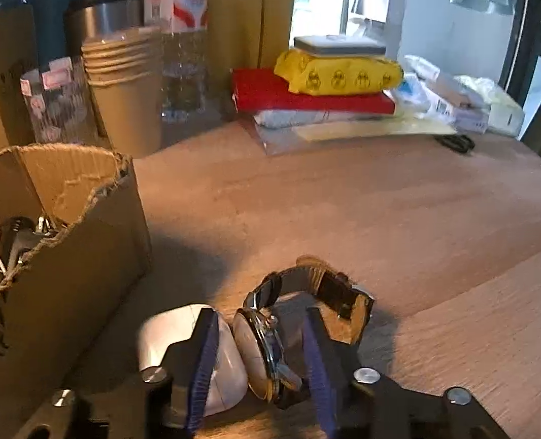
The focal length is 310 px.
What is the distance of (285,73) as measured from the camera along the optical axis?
1.035ft

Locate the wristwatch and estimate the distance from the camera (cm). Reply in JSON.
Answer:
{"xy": [274, 349], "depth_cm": 10.5}

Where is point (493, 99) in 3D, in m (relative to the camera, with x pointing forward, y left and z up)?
(0.353, -0.331, 0.181)

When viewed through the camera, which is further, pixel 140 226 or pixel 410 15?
pixel 410 15

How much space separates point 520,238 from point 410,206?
11.3cm

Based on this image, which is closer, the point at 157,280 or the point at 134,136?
the point at 157,280

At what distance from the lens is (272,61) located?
14.81 inches

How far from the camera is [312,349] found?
9.2cm

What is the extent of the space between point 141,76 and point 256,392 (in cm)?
23.8

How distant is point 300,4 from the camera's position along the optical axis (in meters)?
1.738

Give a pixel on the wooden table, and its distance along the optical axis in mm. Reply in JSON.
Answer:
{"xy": [441, 258], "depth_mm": 191}

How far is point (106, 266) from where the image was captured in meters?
0.132

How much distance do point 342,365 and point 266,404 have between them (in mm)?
64

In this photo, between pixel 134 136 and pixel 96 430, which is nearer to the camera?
pixel 96 430

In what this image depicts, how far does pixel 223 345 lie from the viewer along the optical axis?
0.120 metres

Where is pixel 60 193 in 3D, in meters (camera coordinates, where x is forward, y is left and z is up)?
(0.174, 0.138, 0.019)

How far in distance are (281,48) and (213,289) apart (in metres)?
0.330

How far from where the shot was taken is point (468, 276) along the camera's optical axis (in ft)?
0.589

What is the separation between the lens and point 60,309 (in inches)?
4.09

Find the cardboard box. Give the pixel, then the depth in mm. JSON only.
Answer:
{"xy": [61, 268], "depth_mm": 101}
